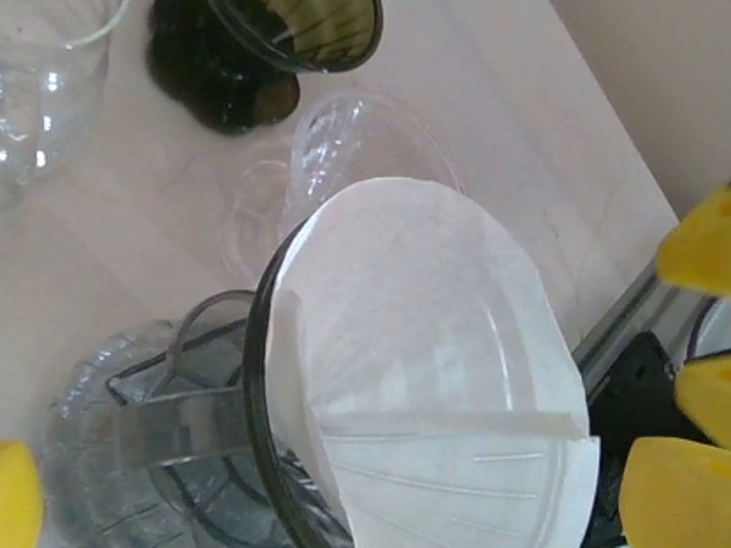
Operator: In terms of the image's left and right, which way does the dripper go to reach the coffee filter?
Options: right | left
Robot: right
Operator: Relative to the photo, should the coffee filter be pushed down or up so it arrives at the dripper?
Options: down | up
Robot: down
